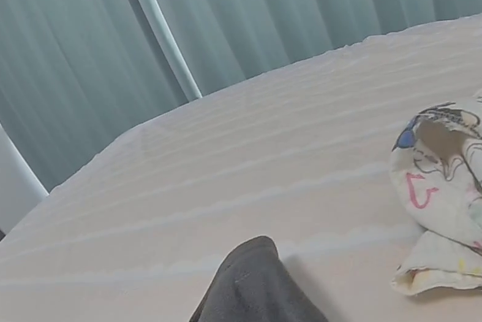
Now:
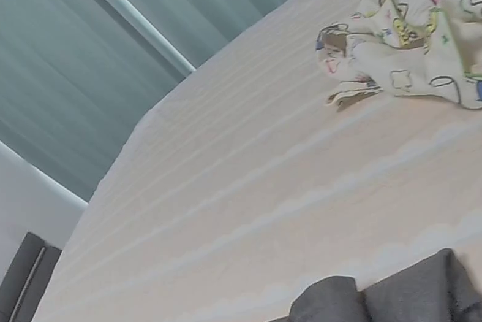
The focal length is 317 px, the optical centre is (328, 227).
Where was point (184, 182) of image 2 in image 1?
[102, 271]
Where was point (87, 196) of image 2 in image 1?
[49, 189]
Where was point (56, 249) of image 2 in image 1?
out of view
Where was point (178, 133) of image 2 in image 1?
[141, 173]
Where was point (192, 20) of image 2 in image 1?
[215, 44]
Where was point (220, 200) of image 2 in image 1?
out of view
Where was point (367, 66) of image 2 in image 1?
out of view
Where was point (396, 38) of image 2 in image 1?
out of view
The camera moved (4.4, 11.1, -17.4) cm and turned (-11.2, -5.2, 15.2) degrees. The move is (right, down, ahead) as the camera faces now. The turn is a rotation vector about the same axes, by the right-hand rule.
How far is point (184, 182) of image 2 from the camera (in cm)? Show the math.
Same point in image 1: (102, 271)
Lens distortion: too large to triangulate
Depth by eye ≈ 46.7 cm
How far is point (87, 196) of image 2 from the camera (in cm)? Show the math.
Same point in image 1: (49, 189)
Lens distortion: too large to triangulate
Depth by eye ≈ 213.9 cm
